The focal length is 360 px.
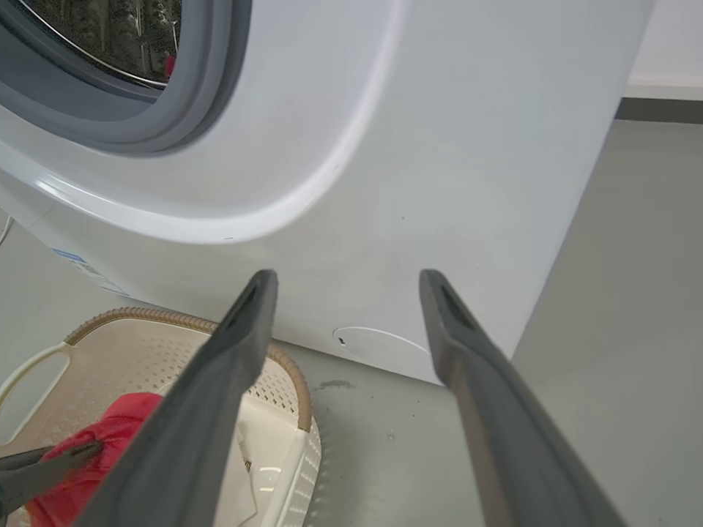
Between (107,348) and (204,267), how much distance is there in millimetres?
174

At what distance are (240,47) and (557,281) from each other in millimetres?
481

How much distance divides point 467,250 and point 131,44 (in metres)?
0.504

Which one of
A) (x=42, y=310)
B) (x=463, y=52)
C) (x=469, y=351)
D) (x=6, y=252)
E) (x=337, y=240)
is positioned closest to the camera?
(x=469, y=351)

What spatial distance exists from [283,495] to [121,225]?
0.934 feet

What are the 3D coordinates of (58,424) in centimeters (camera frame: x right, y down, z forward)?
(-31.7, 17.5, 37.3)

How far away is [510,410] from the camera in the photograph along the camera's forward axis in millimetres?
69

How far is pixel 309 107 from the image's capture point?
0.186 m

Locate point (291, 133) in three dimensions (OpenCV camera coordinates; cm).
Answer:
(-3.5, -7.5, 20.5)

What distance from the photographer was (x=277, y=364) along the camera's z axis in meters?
0.329

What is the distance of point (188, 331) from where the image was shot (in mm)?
380

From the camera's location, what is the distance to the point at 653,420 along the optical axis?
374 mm

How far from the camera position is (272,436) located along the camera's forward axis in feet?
1.394

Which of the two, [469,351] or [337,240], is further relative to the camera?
[337,240]

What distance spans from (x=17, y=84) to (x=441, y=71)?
0.341 metres

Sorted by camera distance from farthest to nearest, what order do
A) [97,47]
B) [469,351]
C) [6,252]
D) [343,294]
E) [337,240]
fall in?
[6,252] > [97,47] > [343,294] > [337,240] > [469,351]

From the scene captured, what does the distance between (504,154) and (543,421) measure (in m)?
0.117

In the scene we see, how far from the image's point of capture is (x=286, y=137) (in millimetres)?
209

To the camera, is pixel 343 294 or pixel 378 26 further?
pixel 343 294

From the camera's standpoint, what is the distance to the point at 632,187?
1.845 ft

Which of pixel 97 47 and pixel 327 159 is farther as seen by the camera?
pixel 97 47

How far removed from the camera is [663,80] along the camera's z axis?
0.591 metres

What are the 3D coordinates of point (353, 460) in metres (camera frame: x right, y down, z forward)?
(0.002, 0.221, 0.404)
